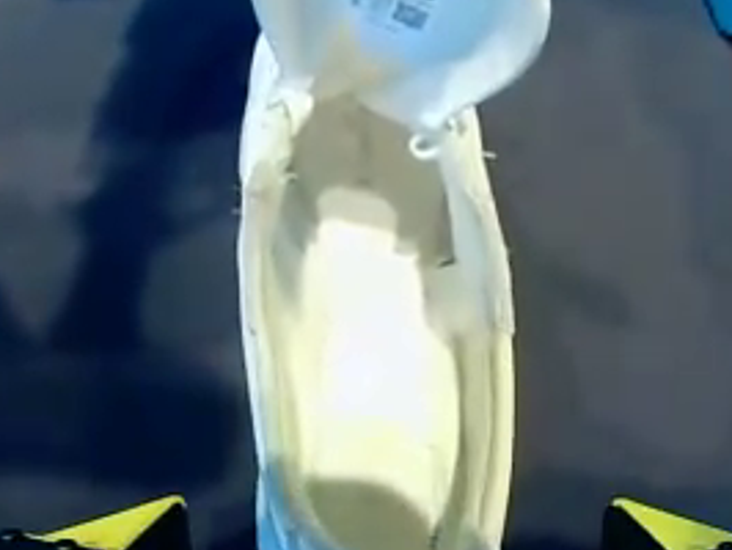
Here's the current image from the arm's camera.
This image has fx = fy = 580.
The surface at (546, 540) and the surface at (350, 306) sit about 13.0 centimetres from each other.
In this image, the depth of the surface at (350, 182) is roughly 24.8 centimetres.
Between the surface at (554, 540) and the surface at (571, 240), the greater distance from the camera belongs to the surface at (571, 240).
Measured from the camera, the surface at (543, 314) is 25.6 centimetres away.
